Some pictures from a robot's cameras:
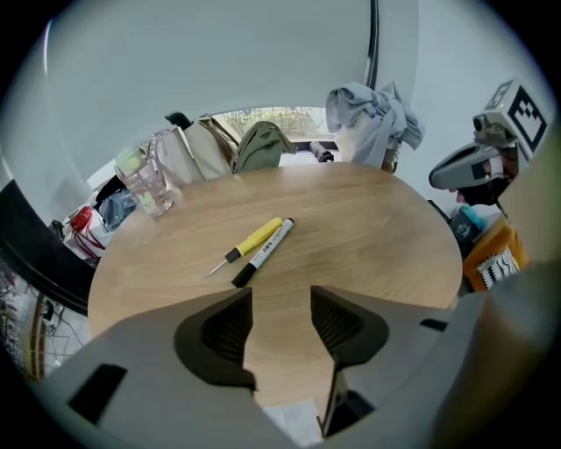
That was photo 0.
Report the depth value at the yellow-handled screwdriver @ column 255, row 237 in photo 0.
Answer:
about 211mm
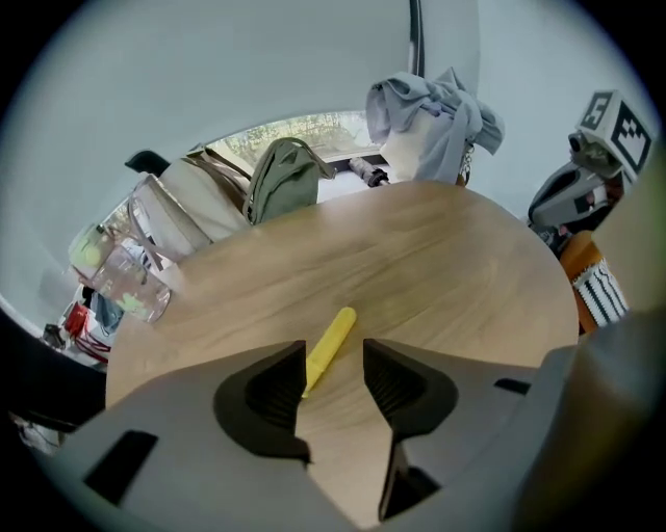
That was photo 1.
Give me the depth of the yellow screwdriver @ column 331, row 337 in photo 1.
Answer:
about 137mm
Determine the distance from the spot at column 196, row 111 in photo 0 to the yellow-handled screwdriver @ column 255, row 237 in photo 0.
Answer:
about 619mm
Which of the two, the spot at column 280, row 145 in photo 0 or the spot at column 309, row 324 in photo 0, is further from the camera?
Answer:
the spot at column 280, row 145 in photo 0
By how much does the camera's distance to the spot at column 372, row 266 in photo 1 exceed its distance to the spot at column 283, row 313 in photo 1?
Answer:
about 29mm
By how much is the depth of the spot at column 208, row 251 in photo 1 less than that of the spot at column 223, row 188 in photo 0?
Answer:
75mm
